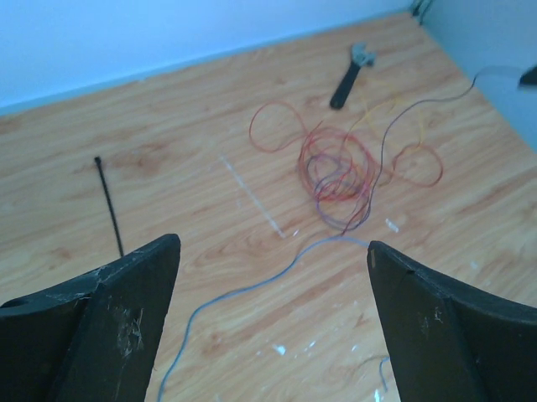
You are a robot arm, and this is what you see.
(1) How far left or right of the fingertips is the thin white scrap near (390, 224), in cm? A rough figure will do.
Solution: right by 18 centimetres
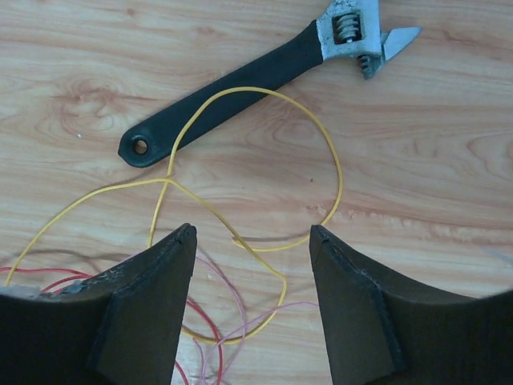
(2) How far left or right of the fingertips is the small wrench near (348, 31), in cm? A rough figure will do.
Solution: right by 6 centimetres
